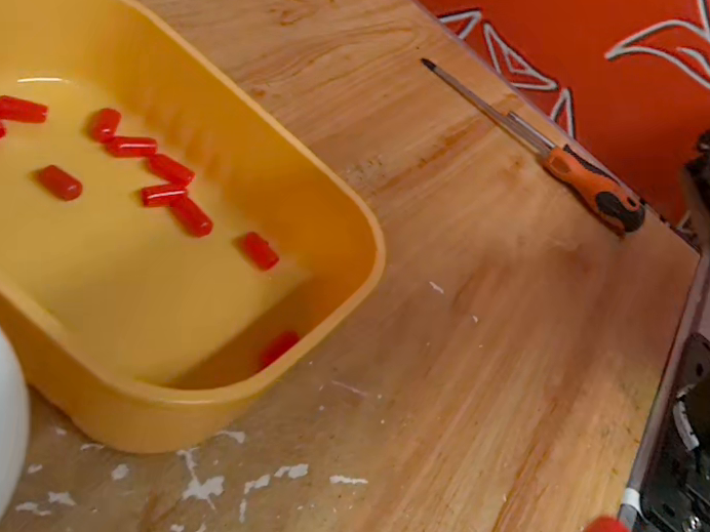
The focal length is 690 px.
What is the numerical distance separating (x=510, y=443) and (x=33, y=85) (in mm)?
338

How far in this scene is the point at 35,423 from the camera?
1.182 feet

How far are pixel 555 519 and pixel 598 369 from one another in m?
0.130

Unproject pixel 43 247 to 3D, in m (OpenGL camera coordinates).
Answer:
(-0.143, 0.011, -0.409)

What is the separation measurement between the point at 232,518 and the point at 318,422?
62 mm

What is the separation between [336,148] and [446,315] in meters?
0.151

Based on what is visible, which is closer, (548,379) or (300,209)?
(300,209)

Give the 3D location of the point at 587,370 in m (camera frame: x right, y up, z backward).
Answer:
(0.172, -0.075, -0.502)

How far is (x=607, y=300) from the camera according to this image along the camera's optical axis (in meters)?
0.561

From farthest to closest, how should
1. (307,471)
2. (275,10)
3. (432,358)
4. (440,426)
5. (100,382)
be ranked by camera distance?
(275,10) > (432,358) > (440,426) > (307,471) > (100,382)

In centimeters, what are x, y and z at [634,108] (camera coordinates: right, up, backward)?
(31.5, 16.9, -73.6)

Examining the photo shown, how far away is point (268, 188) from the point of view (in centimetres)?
44.8

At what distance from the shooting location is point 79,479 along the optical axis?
1.155ft

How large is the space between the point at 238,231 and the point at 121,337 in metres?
0.093

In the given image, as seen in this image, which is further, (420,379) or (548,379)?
(548,379)

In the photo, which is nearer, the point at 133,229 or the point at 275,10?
the point at 133,229

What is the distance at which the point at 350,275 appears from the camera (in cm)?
41.9

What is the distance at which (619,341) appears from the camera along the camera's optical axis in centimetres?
53.6

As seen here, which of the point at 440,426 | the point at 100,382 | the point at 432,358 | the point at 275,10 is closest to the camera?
the point at 100,382

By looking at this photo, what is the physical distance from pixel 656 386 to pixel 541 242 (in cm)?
14.8

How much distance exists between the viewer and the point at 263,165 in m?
0.443

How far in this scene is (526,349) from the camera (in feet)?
1.622

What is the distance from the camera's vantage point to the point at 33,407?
1.193ft
